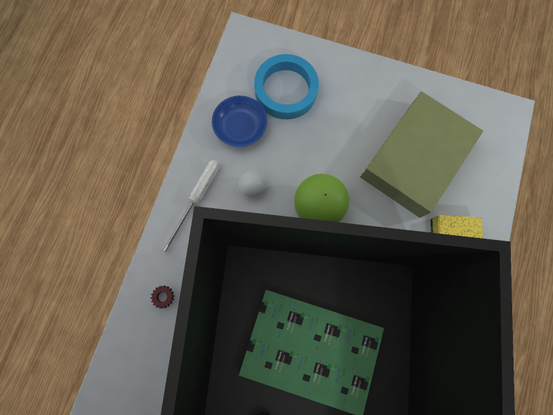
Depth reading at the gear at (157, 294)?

Depth: 540 mm.

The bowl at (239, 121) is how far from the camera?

Roughly 607 mm.

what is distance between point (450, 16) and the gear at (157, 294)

Estimated: 1685 mm.

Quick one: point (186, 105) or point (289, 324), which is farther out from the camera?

Point (186, 105) is the more distant one.

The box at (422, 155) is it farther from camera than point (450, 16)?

No.

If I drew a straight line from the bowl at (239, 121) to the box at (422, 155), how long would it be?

Approximately 287 mm.

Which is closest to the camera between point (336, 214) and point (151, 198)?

Point (336, 214) sits closer.

